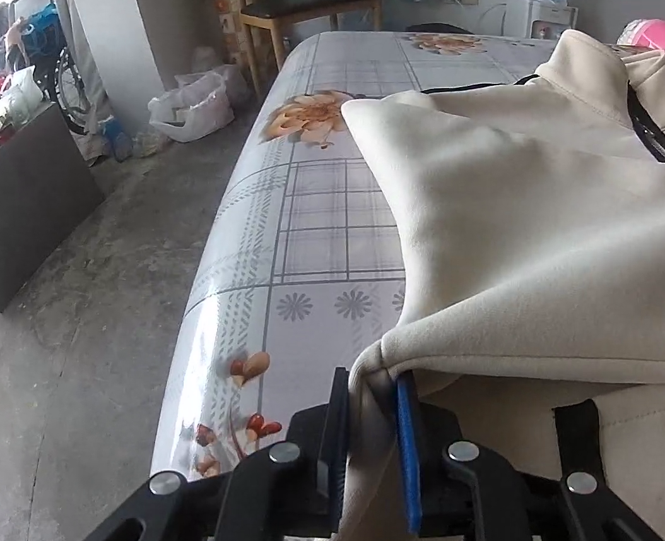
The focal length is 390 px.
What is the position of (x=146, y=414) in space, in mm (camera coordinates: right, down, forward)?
(-378, 280, 675)

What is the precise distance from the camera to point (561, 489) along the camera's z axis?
0.190ft

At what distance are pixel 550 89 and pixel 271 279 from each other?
0.266 metres

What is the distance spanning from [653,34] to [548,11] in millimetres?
1077

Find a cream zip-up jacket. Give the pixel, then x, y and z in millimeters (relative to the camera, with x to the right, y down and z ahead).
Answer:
(588,235), at (112, -16, 143)

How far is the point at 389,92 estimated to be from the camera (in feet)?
1.009

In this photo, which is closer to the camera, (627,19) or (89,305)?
(89,305)

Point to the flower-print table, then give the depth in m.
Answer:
(318, 235), 0.195 m

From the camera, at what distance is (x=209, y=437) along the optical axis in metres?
0.133

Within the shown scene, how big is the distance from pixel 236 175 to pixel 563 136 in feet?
0.769

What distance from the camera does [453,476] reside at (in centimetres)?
6.9

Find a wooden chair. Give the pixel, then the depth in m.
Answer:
(305, 2), 1.014 m

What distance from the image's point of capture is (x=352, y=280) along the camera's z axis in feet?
0.570

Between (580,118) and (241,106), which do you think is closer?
(580,118)

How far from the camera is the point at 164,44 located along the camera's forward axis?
4.101 feet

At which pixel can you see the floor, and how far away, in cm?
(72, 324), 84.6 cm

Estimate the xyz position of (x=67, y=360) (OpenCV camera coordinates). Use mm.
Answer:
(-664, 212, 778)

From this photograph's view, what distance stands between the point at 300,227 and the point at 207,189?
1001mm

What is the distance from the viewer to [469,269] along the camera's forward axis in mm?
146

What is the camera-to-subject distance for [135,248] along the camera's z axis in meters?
0.990

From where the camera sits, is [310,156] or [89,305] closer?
[310,156]
